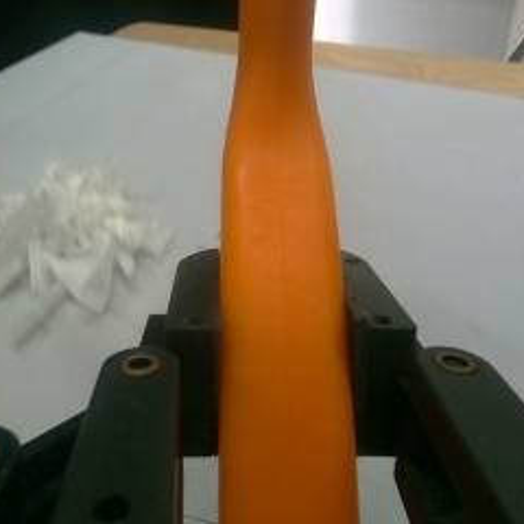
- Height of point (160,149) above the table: 0.0cm
